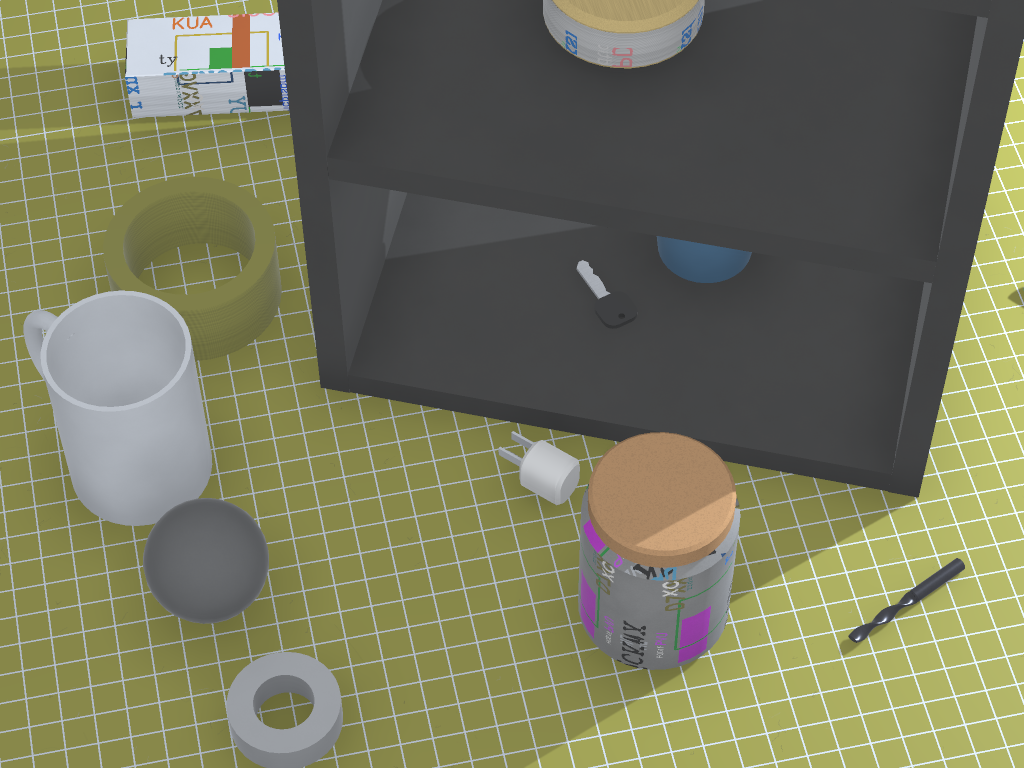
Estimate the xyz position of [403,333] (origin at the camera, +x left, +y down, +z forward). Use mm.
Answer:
(62, -29, 1464)

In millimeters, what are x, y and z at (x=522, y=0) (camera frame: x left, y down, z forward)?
(-6, -204, 1357)

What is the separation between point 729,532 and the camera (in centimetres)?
128.6

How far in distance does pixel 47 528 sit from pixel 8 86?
1.095ft

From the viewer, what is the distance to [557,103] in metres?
1.314

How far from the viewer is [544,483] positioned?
4.585ft

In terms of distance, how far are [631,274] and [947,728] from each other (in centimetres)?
33.0

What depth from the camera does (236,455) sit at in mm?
1436

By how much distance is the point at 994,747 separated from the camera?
1326 millimetres

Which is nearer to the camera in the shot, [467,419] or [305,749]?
[305,749]

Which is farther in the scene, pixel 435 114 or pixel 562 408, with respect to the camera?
pixel 562 408

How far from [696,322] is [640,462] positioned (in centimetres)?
19.6

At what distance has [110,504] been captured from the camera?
139.4 centimetres

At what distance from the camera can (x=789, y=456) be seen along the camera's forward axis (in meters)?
1.414

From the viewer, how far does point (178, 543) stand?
132.6cm

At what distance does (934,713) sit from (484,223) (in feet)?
1.307

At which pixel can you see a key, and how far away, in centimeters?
[607,300], 147.3 centimeters

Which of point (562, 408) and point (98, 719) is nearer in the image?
point (98, 719)
